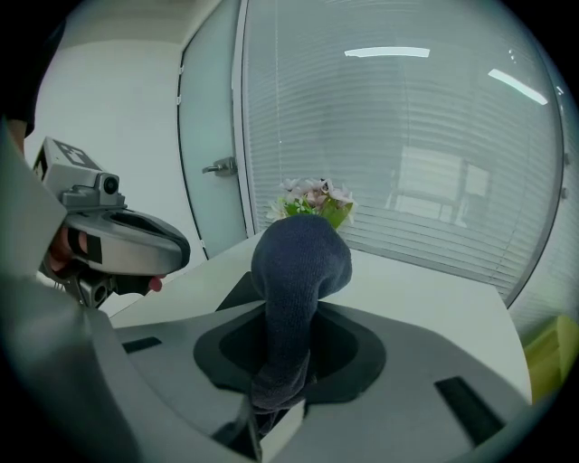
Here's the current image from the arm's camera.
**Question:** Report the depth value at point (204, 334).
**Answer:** Approx. 49 millimeters.

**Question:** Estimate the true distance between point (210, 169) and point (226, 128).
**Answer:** Approx. 201 millimeters.

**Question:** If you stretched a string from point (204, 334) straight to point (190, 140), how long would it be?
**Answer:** Approx. 1206 millimeters.

